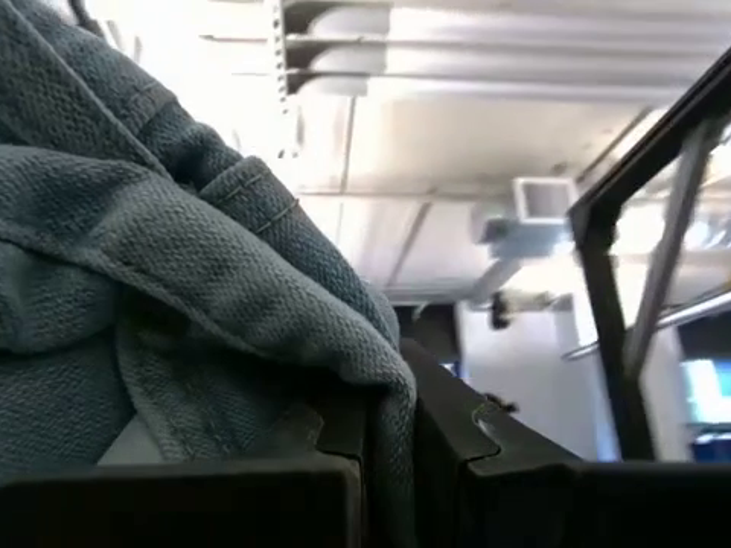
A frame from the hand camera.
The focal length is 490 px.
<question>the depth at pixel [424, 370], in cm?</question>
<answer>Estimated at 8.8 cm.</answer>
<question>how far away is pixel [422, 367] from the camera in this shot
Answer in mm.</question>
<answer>Its depth is about 90 mm.</answer>
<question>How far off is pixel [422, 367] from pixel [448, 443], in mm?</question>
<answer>It comes to 28 mm.</answer>
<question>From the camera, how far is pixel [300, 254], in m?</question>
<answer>0.089 m.</answer>
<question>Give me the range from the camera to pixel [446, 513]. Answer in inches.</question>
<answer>About 2.5 in from the camera.</answer>
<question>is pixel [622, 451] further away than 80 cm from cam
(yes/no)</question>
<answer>No.</answer>
